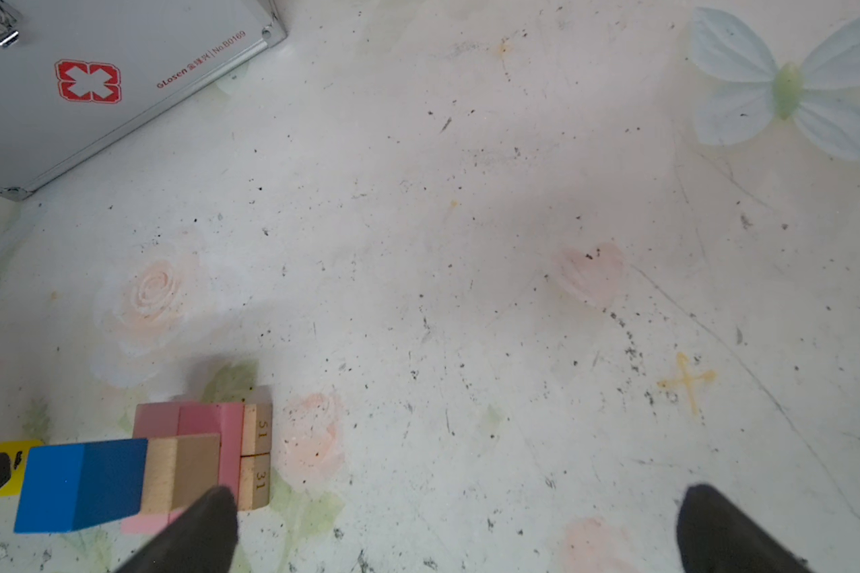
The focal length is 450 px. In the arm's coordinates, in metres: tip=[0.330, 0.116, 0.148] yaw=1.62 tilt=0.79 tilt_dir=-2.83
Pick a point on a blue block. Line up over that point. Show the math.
Blue block: pixel (79, 483)
Going straight down, the gripper lands at: (526, 446)
Gap right in the picture ≈ -0.165 m
Gap up in the picture ≈ -0.007 m
Picture right, in the arm's axes = (cos(yaw), sin(yaw)) = (cos(1.62), sin(1.62)) = (-0.049, 0.999)
Picture up, in the arm's axes = (-sin(yaw), cos(yaw)) = (-0.999, -0.049)
Move = gap right · picture right + gap up · picture up = -0.165 · (-0.049, 0.999) + (-0.007) · (-0.999, -0.049) = (0.015, -0.164) m
New position = tip + move = (0.330, 0.116) + (0.015, -0.164) = (0.345, -0.048) m
Length of the move = √(0.015² + (-0.164)²) = 0.165 m
Lined up before moving (within 0.02 m)? 0.165 ≥ 0.02, so no
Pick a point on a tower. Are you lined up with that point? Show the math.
Tower: pixel (182, 473)
Going straight down, the gripper lands at: (526, 446)
Gap right in the picture ≈ -0.151 m
Gap up in the picture ≈ -0.008 m
Picture right, in the arm's axes = (cos(yaw), sin(yaw)) = (cos(1.62), sin(1.62)) = (-0.049, 0.999)
Picture up, in the arm's axes = (-sin(yaw), cos(yaw)) = (-0.999, -0.049)
Move = gap right · picture right + gap up · picture up = -0.151 · (-0.049, 0.999) + (-0.008) · (-0.999, -0.049) = (0.015, -0.150) m
New position = tip + move = (0.330, 0.116) + (0.015, -0.150) = (0.345, -0.034) m
Length of the move = √(0.015² + (-0.150)²) = 0.151 m
Lined up (within 0.02 m)? 0.151 ≥ 0.02, so no
